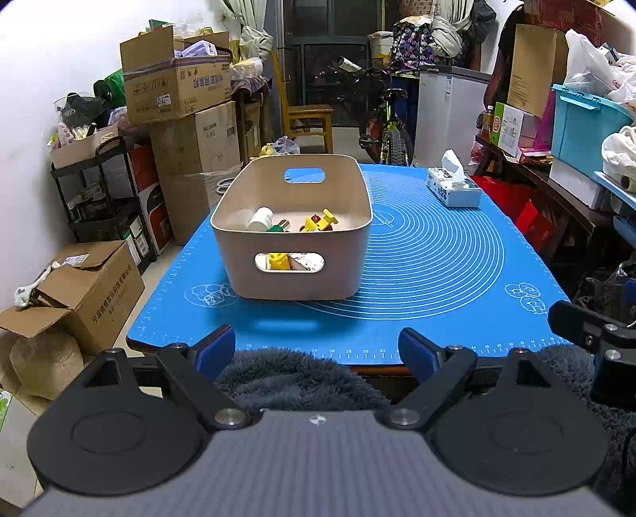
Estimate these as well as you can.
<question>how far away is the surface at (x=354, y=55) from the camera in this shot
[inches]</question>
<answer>108.4</answer>
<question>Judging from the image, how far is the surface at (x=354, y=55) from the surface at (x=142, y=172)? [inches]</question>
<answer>110.0</answer>
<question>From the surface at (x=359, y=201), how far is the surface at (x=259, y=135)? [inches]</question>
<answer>67.9</answer>
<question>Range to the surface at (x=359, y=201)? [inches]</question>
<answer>19.2</answer>
